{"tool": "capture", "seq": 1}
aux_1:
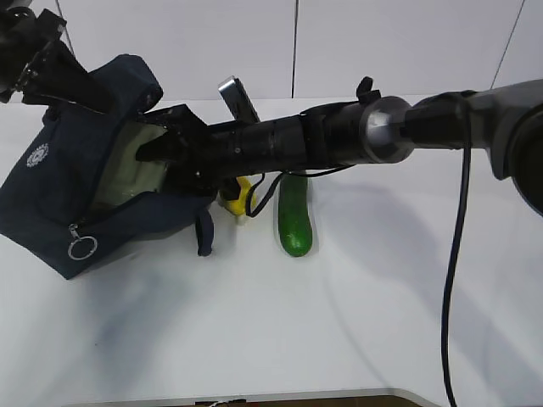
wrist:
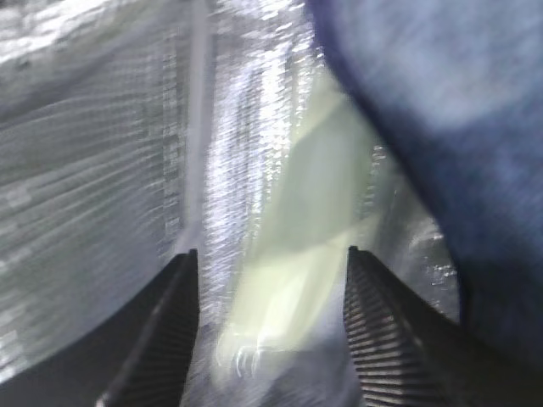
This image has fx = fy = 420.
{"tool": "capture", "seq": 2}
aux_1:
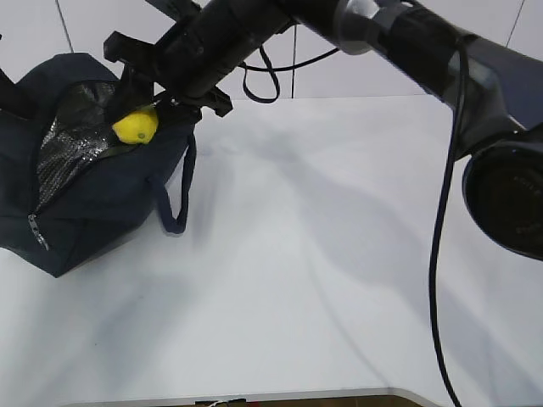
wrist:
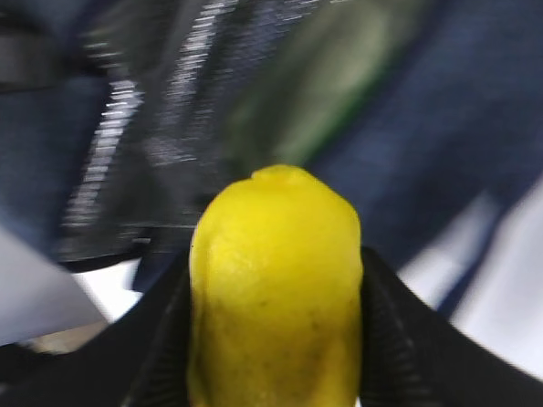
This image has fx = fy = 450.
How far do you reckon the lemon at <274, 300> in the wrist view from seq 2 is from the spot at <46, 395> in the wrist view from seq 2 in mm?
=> 42 mm
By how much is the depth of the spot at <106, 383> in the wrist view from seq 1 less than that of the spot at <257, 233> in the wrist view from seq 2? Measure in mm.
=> 33 mm
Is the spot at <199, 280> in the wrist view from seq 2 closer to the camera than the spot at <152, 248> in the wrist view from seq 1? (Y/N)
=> Y
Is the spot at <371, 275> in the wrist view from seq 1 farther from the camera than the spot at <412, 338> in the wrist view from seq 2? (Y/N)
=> Y
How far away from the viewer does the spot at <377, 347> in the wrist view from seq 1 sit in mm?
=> 90 mm
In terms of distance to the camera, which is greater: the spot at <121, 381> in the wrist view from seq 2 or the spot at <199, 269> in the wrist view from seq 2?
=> the spot at <199, 269> in the wrist view from seq 2
